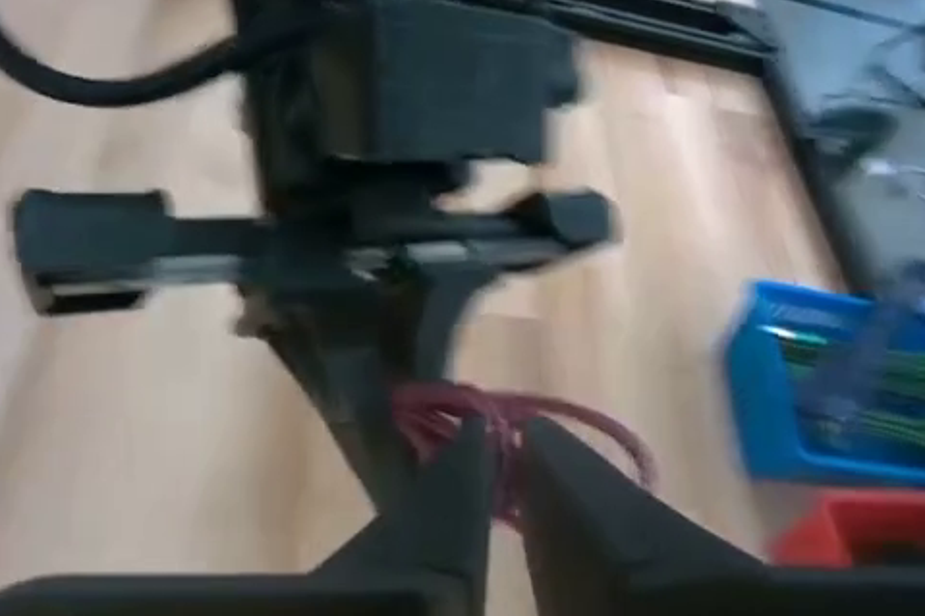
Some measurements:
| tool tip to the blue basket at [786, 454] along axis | 7.5 in |
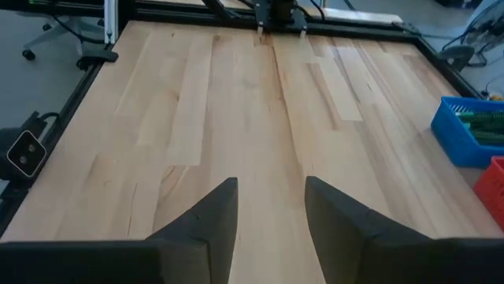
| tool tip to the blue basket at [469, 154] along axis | 9.7 in |
